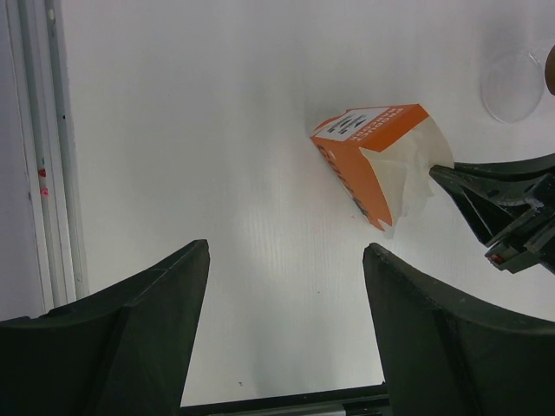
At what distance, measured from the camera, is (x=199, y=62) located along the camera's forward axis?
346 millimetres

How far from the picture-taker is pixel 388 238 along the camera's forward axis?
0.402 metres

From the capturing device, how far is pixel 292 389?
0.411 metres

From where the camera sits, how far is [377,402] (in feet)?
1.409

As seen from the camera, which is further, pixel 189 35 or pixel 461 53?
pixel 461 53

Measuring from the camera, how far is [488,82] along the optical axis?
1.290 ft

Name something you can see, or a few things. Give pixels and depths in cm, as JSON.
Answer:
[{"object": "orange filter box", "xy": [350, 161], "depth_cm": 28.0}, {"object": "metal frame rail", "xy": [40, 156], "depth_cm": 35.7}]

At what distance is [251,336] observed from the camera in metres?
0.394

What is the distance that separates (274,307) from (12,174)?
1.031 ft

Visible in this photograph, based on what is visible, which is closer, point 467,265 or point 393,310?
point 393,310

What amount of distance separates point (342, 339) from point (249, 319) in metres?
0.118

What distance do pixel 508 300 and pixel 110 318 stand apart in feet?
1.657

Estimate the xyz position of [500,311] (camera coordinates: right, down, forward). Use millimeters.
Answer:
(50, 24, 77)

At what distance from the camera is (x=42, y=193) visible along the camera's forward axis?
1.193 feet

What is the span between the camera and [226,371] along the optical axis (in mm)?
395

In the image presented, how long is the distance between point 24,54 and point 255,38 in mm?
233

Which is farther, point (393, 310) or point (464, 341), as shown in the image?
point (393, 310)

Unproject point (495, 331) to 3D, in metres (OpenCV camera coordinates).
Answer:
(0.036, 0.021, 0.056)
